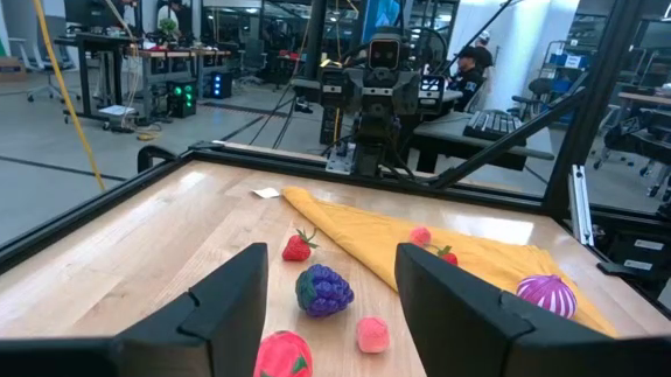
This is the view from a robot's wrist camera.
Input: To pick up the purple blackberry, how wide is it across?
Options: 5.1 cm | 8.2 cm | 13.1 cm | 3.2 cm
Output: 5.1 cm
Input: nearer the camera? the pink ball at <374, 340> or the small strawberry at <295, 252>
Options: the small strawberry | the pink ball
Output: the pink ball
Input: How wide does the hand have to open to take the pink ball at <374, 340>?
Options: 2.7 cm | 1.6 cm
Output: 2.7 cm
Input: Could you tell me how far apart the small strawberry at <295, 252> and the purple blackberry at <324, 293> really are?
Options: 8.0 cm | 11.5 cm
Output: 11.5 cm
